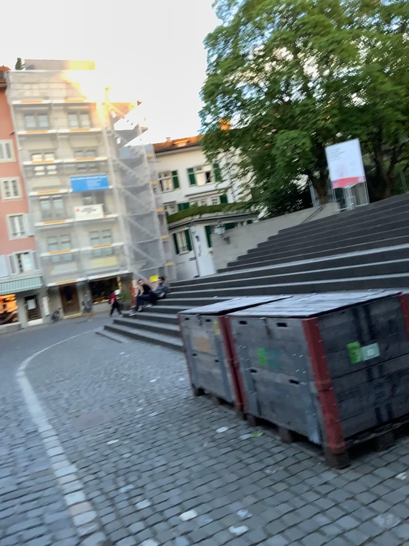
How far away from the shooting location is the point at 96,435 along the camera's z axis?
4.28 meters

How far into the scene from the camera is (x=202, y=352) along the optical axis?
15.2 ft

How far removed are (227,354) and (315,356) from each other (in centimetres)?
133

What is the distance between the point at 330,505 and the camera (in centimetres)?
237

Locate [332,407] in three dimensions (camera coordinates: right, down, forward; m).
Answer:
(0.79, 0.86, 2.78)

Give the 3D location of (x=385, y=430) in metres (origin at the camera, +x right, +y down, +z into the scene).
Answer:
(1.19, 1.07, 2.95)

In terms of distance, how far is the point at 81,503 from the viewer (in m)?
2.96

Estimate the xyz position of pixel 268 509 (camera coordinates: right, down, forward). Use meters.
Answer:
(0.35, 1.31, 2.45)

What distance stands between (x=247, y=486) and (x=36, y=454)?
2195mm

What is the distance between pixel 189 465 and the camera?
10.5 ft

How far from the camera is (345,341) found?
2.86 m

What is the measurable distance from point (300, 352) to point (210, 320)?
1498mm

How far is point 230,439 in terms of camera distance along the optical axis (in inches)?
140

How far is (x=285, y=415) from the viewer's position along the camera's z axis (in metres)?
3.33

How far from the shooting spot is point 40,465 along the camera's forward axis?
375 centimetres
